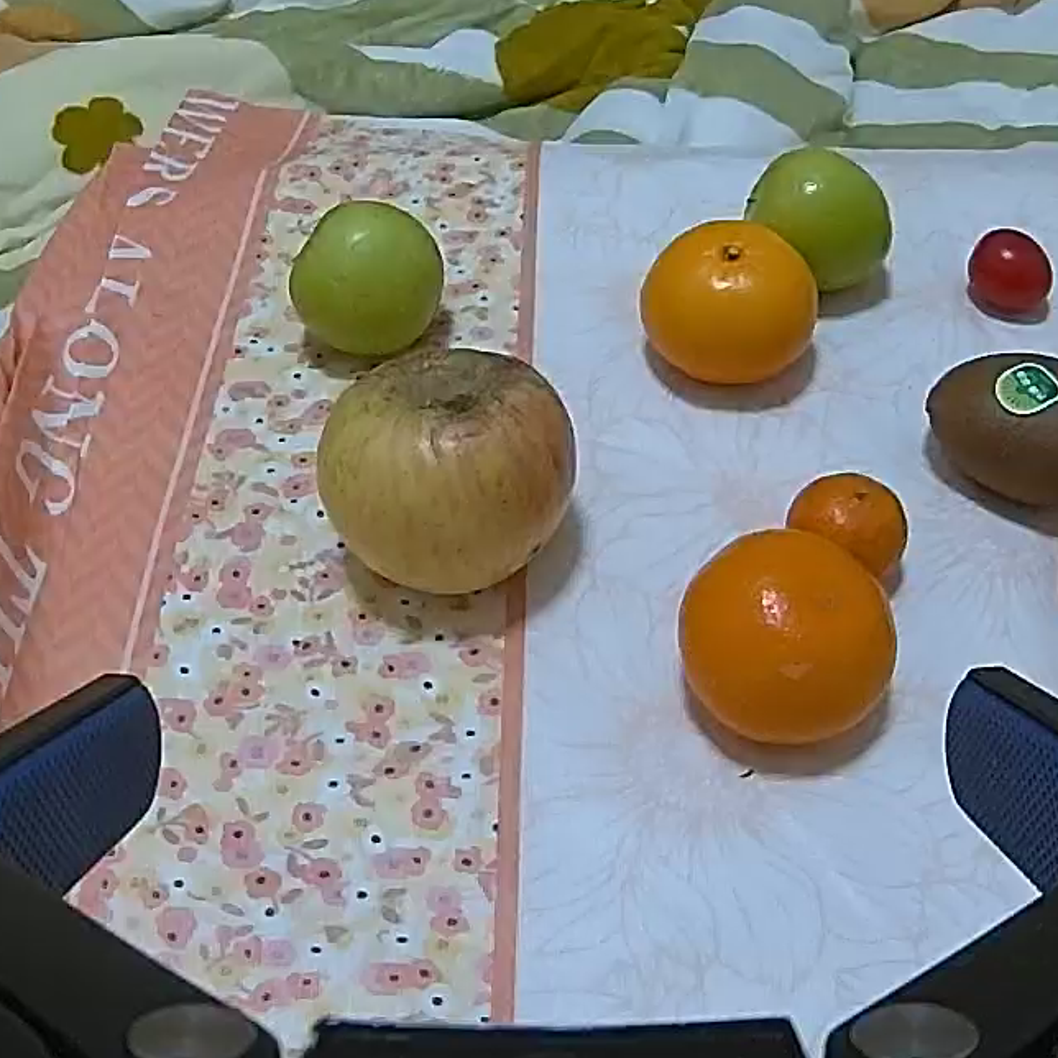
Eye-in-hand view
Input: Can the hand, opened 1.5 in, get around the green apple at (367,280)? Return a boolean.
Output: false
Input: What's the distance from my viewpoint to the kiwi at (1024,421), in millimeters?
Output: 362 mm
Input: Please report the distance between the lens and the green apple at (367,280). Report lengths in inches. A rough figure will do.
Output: 16 in
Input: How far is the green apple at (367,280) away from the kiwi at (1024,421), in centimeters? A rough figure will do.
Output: 22 cm
